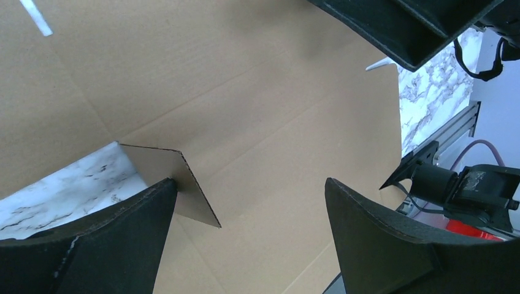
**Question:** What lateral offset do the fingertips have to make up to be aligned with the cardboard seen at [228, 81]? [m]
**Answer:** left 0.017 metres

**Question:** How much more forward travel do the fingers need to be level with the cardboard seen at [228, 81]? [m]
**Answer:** 0.082 metres

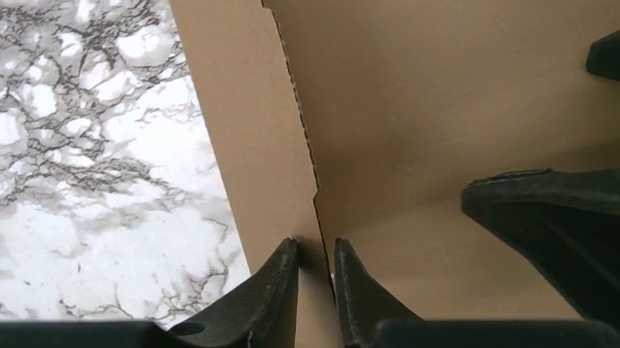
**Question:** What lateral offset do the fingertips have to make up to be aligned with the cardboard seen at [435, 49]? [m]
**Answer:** right 0.055 metres

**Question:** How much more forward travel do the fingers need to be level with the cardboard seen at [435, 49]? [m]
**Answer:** 0.102 metres

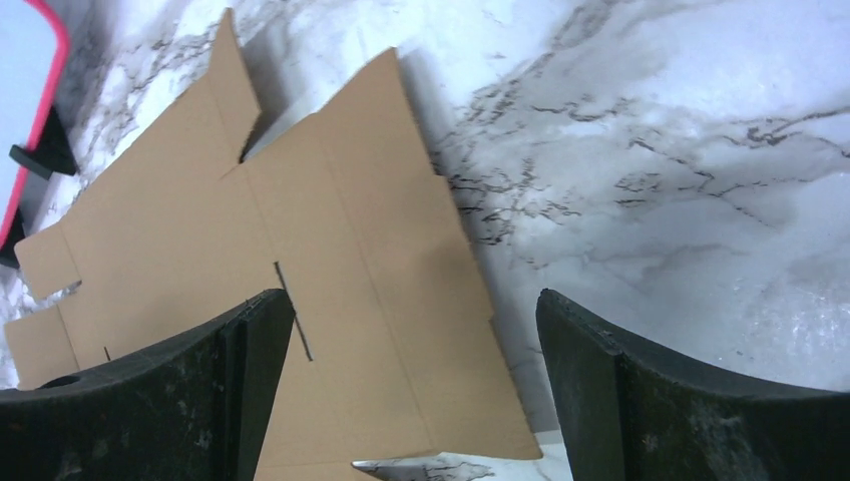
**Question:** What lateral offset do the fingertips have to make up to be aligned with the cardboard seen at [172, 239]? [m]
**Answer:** left 0.175 metres

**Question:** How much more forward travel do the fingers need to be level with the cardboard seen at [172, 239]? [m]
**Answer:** 0.118 metres

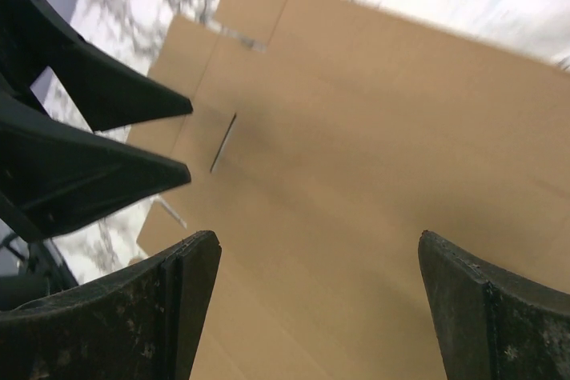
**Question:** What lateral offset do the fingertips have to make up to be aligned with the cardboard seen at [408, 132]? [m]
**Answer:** right 0.058 metres

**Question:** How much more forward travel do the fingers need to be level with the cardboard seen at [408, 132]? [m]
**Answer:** 0.098 metres

